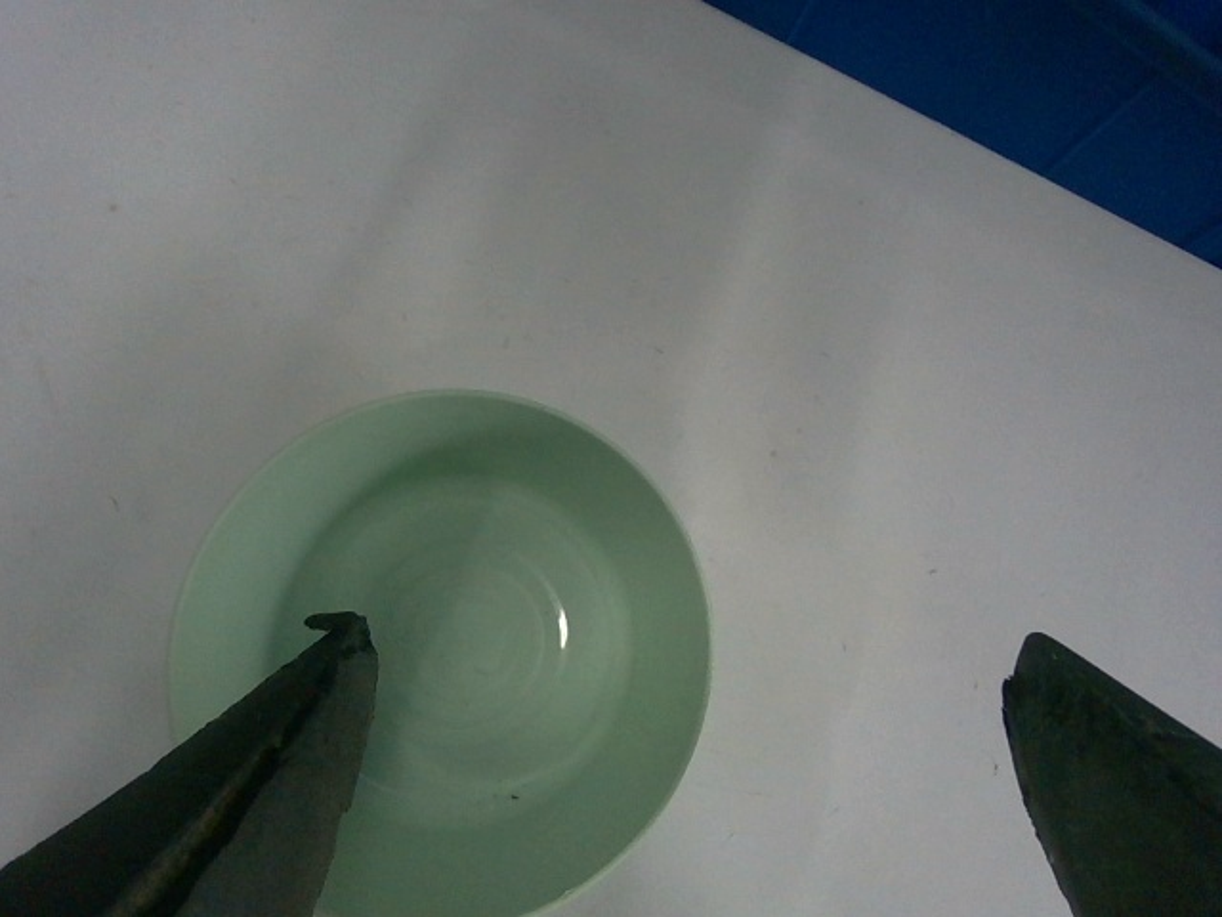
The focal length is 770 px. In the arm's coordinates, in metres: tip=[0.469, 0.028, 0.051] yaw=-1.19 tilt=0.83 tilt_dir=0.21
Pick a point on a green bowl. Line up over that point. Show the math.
Green bowl: at (478, 633)
Where the gripper would land: (584, 673)
Gap right in the image ≈ -0.030 m
Gap up in the image ≈ 0.010 m
Image right, in the arm's axes = (cos(yaw), sin(yaw)) = (cos(-1.19), sin(-1.19)) = (0.372, -0.928)
Image up, in the arm's axes = (-sin(yaw), cos(yaw)) = (0.928, 0.372)
Move = gap right × image right + gap up × image up = -0.030 × (0.372, -0.928) + 0.010 × (0.928, 0.372) = (-0.002, 0.032) m
Target = tip + move = (0.469, 0.028) + (-0.002, 0.032) = (0.467, 0.060) m
Length of the move = √((-0.002)² + 0.032²) = 0.032 m
Lined up before the move (within 0.02 m)? 0.032 ≥ 0.02, so no
